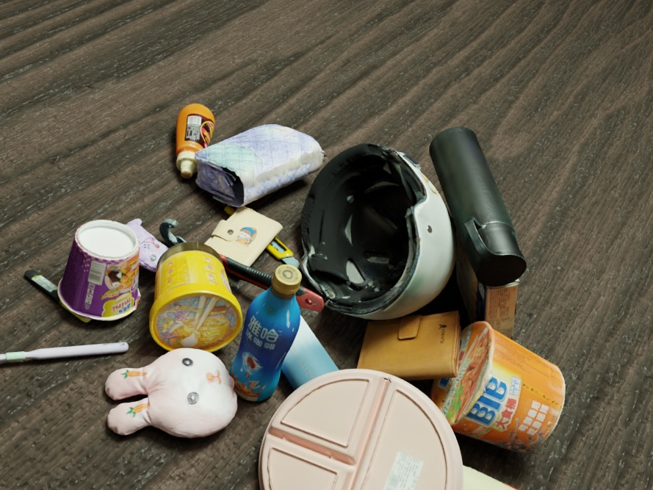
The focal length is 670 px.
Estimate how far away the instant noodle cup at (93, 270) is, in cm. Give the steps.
Opposite edges: (100, 219), (100, 320)
True size parallel to the image plane ≈ 13.5 cm
Size in the image = 320 - 219 = 101 px
Depth = focal length · true size / size in the image = 670 · 13.5 / 101 = 89.6 cm
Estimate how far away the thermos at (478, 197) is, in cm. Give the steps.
Opposite edges: (446, 129), (504, 285)
True size parallel to the image plane ≈ 21.7 cm
Size in the image = √((504 - 446)² + (285 - 129)²) = 166 px
Depth = focal length · true size / size in the image = 670 · 21.7 / 166 = 87.6 cm
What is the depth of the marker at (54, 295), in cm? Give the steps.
Opposite edges: (26, 271), (91, 320)
True size parallel to the image plane ≈ 11.0 cm
Size in the image = √((91 - 26)² + (320 - 271)²) = 81 px
Depth = focal length · true size / size in the image = 670 · 11.0 / 81 = 91.0 cm
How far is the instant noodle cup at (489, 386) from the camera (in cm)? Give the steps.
Opposite edges: (434, 380), (544, 441)
True size parallel to the image plane ≈ 15.9 cm
Size in the image = √((544 - 434)² + (441 - 380)²) = 126 px
Depth = focal length · true size / size in the image = 670 · 15.9 / 126 = 84.5 cm
